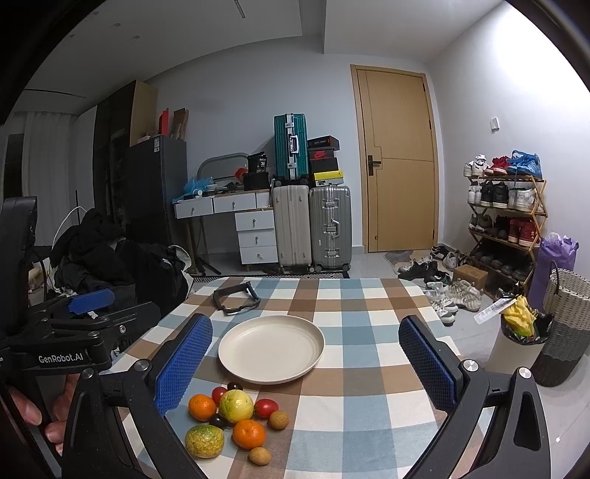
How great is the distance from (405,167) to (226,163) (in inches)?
77.18

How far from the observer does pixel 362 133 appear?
6.979ft

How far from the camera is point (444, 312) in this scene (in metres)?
1.116

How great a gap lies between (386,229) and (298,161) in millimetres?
1247

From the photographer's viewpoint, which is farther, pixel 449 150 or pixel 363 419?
pixel 449 150

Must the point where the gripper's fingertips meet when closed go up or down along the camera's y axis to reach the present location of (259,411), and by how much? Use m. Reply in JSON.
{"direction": "down", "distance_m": 0.172}

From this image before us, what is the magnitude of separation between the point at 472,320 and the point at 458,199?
1.469m

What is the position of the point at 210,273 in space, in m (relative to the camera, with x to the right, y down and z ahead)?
(-0.973, 0.182, 2.158)

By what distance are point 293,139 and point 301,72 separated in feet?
3.552

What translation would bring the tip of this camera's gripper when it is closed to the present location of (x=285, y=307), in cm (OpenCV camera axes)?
(-5.4, 9.8, 44.1)

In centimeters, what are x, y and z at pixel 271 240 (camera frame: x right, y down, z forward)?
(-30.3, -13.4, 197.4)

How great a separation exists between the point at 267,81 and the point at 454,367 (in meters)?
2.810

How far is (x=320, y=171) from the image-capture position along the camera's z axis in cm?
191.9

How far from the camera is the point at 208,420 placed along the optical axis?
0.233 m

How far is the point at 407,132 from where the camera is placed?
2.084 m

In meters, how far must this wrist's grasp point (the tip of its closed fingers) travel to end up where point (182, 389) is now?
0.080

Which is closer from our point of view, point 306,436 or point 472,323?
point 306,436

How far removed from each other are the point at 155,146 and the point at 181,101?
0.921 meters

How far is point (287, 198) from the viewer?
1.855 meters

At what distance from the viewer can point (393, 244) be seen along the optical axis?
97.39 inches

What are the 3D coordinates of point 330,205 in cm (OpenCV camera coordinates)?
(20.5, -41.2, 184.0)

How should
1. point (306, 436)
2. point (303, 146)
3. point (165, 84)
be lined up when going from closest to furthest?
point (306, 436) → point (303, 146) → point (165, 84)

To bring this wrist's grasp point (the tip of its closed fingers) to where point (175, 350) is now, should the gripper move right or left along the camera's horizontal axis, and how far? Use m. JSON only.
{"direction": "left", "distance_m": 0.055}

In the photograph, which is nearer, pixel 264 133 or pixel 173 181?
pixel 173 181

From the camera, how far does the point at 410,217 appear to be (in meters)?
2.371

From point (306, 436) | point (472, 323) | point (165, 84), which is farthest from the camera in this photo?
point (165, 84)

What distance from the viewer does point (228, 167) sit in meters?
2.220
